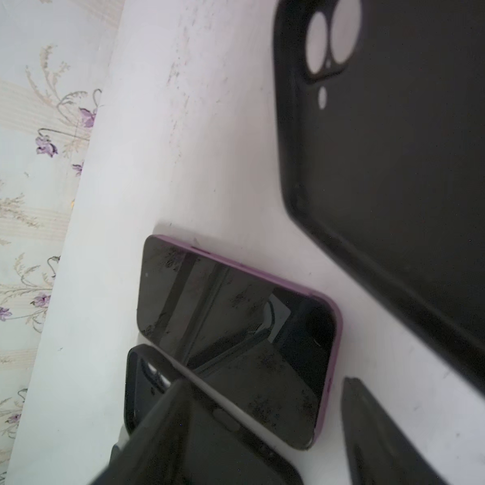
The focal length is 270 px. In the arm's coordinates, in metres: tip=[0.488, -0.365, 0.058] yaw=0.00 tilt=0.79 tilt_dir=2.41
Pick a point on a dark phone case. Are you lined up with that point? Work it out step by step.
Dark phone case: at (226, 467)
Going straight down, the gripper lands at: (319, 357)
Gap right in the picture ~ -0.061 m
Gap up in the picture ~ -0.074 m
Picture right, in the arm's axes = (cos(yaw), sin(yaw)) = (cos(0.00), sin(0.00)) = (1.000, 0.000)
Picture up, in the arm's axes = (-sin(yaw), cos(yaw)) = (0.000, 1.000)
Move = gap right * picture right + gap up * picture up = -0.061 * (1.000, 0.000) + (-0.074) * (0.000, 1.000) = (-0.061, -0.074) m
Goal = tip + move = (0.488, -0.365) + (-0.061, -0.074) = (0.427, -0.439) m
Distance to move = sqrt((-0.061)**2 + (-0.074)**2) = 0.096 m
Lined up (within 0.02 m)? 0.096 >= 0.02, so no
